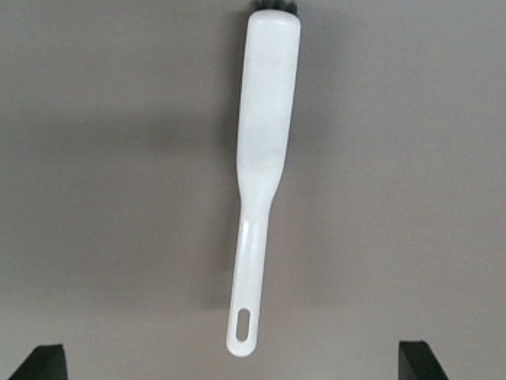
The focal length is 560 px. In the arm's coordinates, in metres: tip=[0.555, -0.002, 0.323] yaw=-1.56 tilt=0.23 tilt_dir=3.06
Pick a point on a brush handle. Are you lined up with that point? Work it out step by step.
Brush handle: at (253, 231)
Going straight down, the gripper lands at: (259, 104)
Gap right in the picture: about -0.008 m
Gap up in the picture: about -0.108 m
Picture right, in the arm's axes = (cos(yaw), sin(yaw)) = (cos(-1.56), sin(-1.56)) = (0.011, -1.000)
Picture up, in the arm's axes = (-sin(yaw), cos(yaw)) = (1.000, 0.011)
Move = gap right * picture right + gap up * picture up = -0.008 * (0.011, -1.000) + (-0.108) * (1.000, 0.011) = (-0.108, 0.007) m
Target = tip + move = (0.555, -0.002) + (-0.108, 0.007) = (0.447, 0.005) m
Length of the move = sqrt((-0.108)^2 + 0.007^2) = 0.108 m
Lined up (within 0.02 m)? 0.108 >= 0.02, so no
